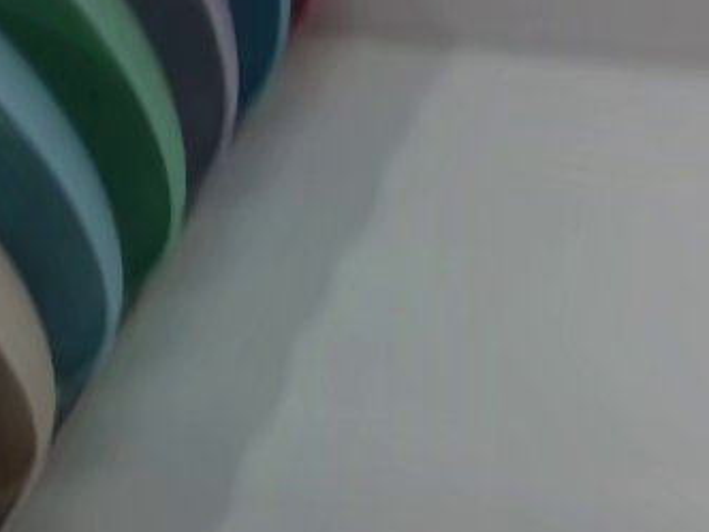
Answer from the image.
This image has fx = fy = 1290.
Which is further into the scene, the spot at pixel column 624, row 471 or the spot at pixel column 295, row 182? The spot at pixel column 295, row 182 lies farther out.
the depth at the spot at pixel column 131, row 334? The spot at pixel column 131, row 334 sits about 42.0 centimeters away.
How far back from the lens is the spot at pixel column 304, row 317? It's 40.7 centimeters away.
